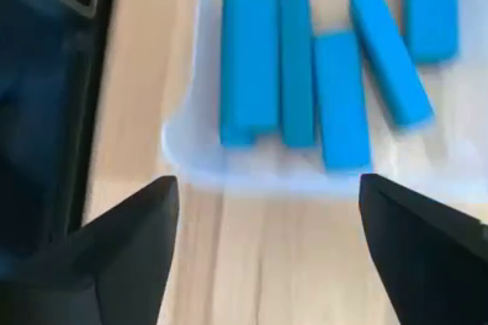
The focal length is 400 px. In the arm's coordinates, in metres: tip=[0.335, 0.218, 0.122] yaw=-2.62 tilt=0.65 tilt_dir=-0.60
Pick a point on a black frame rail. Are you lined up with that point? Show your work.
Black frame rail: pixel (89, 68)
Going straight down, the gripper lands at: (316, 206)
Error right in the picture ≈ -0.147 m
Error up in the picture ≈ 0.092 m
Picture right, in the arm's axes = (cos(yaw), sin(yaw)) = (cos(-2.62), sin(-2.62)) = (-0.867, -0.498)
Picture up, in the arm's axes = (-sin(yaw), cos(yaw)) = (0.498, -0.867)
Move = error right × picture right + error up × picture up = -0.147 × (-0.867, -0.498) + 0.092 × (0.498, -0.867) = (0.173, -0.007) m
Goal = tip + move = (0.335, 0.218) + (0.173, -0.007) = (0.508, 0.211) m
Length of the move = √(0.173² + (-0.007)²) = 0.173 m
Lined up (within 0.02 m)? 0.173 ≥ 0.02, so no
